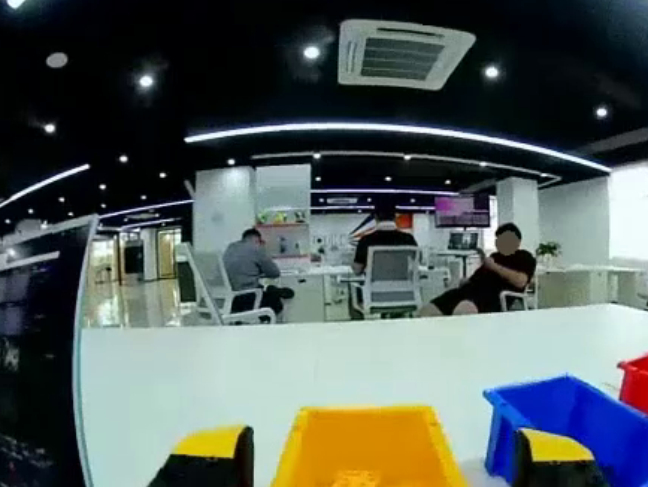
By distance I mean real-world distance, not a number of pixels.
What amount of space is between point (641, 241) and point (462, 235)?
3351mm

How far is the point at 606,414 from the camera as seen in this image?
0.529ft

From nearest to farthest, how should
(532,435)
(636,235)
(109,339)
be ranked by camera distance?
(532,435)
(109,339)
(636,235)

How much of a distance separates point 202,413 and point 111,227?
5862mm

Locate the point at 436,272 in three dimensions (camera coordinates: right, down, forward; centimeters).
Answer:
(110.2, 27.4, 294.2)

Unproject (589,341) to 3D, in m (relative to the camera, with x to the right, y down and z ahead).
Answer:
(0.611, 0.208, 0.513)

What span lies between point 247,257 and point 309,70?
1.82 m

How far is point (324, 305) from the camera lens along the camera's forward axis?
3.10 metres

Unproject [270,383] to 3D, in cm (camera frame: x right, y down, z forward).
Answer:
(-9.3, 22.5, 47.9)

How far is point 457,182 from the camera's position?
5049 mm

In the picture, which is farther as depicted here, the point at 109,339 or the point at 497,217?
the point at 497,217

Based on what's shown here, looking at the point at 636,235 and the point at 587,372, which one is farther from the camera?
the point at 636,235

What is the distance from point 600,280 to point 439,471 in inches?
174.98

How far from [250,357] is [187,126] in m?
3.72

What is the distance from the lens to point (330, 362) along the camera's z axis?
568 mm

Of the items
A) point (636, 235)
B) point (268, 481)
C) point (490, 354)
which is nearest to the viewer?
point (268, 481)

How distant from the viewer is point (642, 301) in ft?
8.07

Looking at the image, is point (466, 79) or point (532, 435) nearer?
point (532, 435)

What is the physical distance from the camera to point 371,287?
8.324ft

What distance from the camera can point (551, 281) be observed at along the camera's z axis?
342.9 centimetres

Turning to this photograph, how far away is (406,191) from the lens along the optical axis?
5037 mm

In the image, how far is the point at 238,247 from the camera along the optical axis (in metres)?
2.85

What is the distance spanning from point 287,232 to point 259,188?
0.72 m
